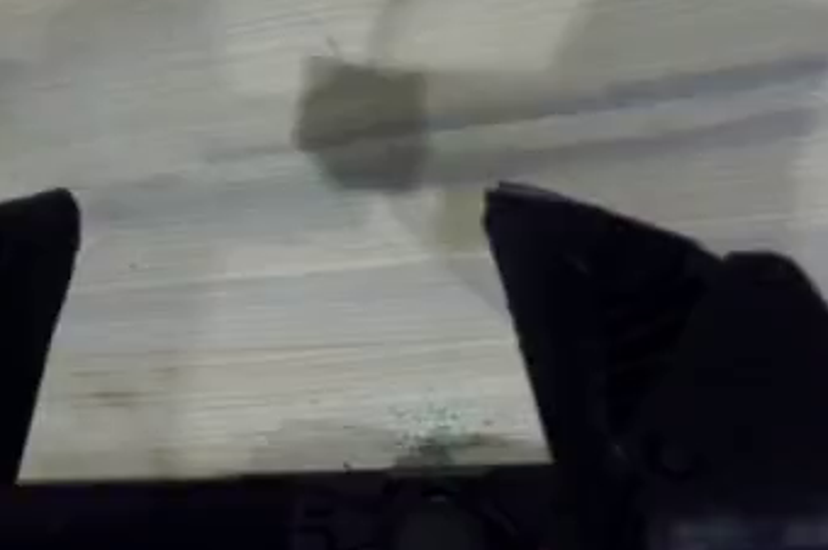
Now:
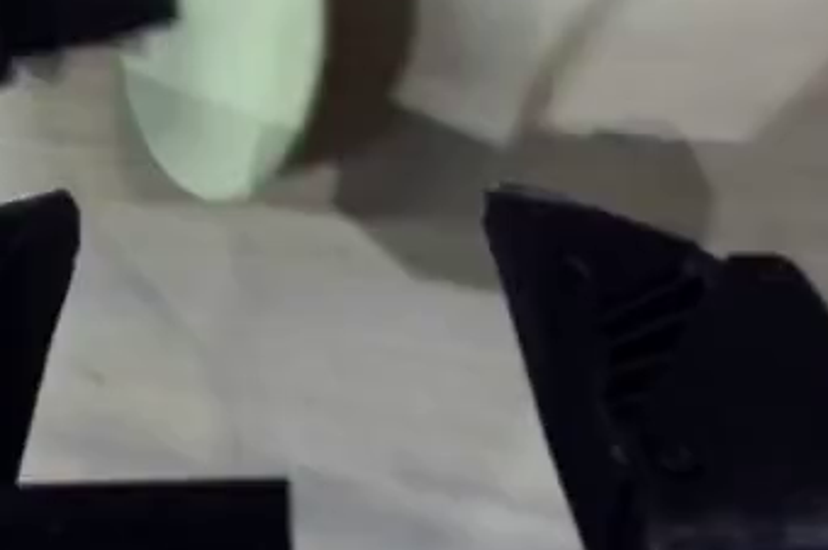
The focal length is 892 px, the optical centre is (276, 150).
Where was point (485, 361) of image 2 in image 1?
[259, 53]
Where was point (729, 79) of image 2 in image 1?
out of view
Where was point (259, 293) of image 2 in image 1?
[81, 52]
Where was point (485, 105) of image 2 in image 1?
out of view
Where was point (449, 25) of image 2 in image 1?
out of view
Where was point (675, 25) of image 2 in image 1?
out of view
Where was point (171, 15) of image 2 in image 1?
out of view
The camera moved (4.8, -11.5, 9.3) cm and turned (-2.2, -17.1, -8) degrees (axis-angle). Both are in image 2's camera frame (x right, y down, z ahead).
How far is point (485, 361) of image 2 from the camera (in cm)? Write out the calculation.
Same point in image 1: (259, 53)
Lens distortion: small
Corrected for the turn = (259, 53) rotated by (2.2, 17.1, 8) degrees = (549, 31)
Parallax in y = 31 - 361 = -330 px
Pixels from centre = 31 - 150 = -119 px
Depth = (focal length * move down - pixels from centre * move ahead) / parallax = (892 * (-11.5) - (-119) * 9.3) / (-330) = (-10258 - (-1106.7)) / (-330) = -9151.3 / (-330) = 27.7 cm
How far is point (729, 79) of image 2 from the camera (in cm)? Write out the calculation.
Same point in image 1: out of view, so can't triangulate
Depth by eye: about 22.7 cm
